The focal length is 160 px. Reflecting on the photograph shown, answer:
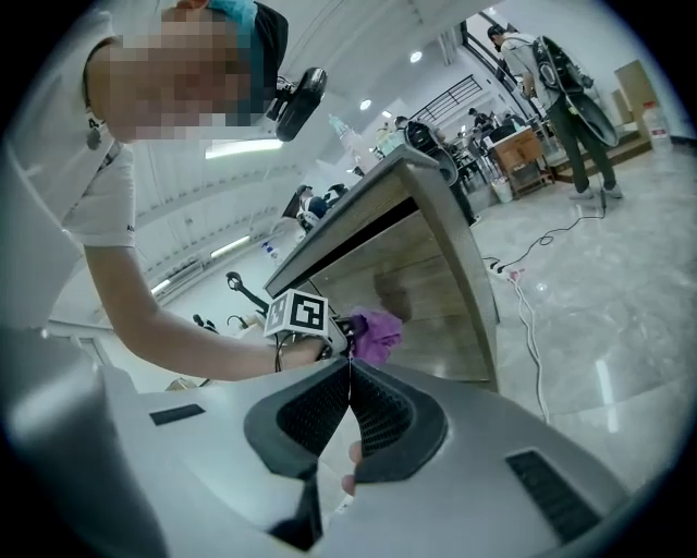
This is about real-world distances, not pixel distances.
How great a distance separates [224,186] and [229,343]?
3297 mm

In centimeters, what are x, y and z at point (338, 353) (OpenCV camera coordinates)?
(-1.8, 11.6, 24.4)

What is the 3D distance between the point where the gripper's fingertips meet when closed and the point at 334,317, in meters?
0.171

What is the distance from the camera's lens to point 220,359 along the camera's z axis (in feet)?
0.579

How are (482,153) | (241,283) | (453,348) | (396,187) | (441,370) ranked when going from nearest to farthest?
1. (396,187)
2. (453,348)
3. (441,370)
4. (241,283)
5. (482,153)

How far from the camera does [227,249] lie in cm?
378.3

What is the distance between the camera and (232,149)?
1.499 metres

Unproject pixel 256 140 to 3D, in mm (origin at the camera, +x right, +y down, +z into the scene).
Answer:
(-1235, -1850, 1625)

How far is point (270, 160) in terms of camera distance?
2.578 m

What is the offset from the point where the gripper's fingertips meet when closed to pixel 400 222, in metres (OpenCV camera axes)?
(0.087, -0.143, 0.142)

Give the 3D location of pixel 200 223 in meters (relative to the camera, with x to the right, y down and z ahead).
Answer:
(-3.087, -1.153, 2.644)

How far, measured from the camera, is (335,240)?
34.0cm

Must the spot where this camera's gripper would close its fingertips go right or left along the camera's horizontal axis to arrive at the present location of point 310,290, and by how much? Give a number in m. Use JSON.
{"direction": "left", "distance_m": 0.116}

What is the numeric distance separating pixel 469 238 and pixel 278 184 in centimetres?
429.4

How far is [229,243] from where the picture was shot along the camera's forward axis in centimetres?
374.8

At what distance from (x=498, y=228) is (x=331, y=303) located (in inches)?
71.85

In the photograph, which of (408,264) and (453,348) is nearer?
(408,264)

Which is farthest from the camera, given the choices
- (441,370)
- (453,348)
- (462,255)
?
(441,370)

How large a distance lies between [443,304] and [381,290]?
5.08 inches

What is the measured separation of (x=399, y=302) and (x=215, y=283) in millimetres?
5430

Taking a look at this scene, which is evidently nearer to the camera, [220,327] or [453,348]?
[453,348]

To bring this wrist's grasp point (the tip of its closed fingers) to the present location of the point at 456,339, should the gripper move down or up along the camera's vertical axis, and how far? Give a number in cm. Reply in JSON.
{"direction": "down", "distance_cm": 7.4}

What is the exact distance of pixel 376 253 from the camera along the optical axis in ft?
1.011

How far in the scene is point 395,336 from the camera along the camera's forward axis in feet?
1.051

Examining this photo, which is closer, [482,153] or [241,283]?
[241,283]

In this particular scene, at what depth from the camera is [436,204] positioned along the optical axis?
22.4 cm

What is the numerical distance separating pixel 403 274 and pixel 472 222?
2.275 metres
